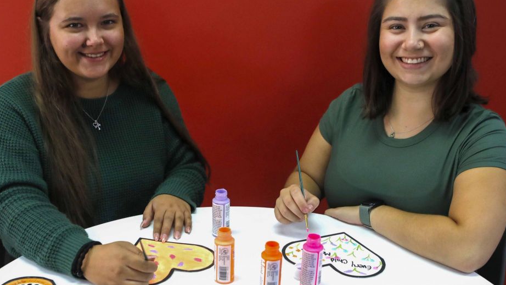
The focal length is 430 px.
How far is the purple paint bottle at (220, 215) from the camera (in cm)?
116.2
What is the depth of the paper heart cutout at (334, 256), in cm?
111.5
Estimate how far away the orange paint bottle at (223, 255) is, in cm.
97.0
